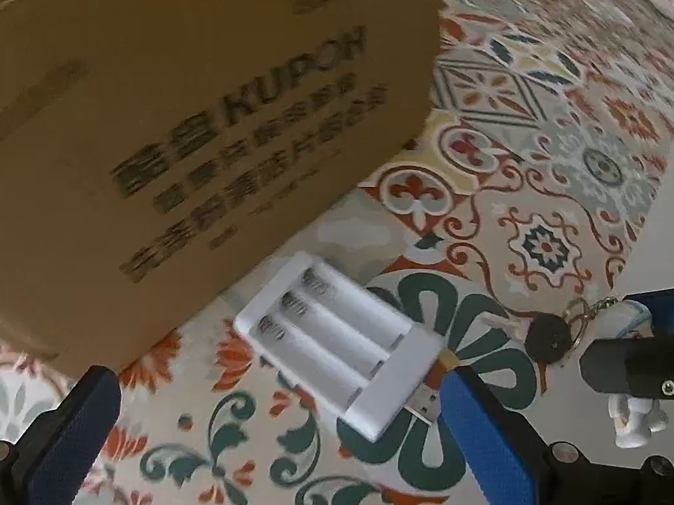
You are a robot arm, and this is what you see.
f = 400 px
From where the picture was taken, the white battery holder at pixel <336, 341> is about 0.16 m away.
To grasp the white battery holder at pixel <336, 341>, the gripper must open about 0.05 m.
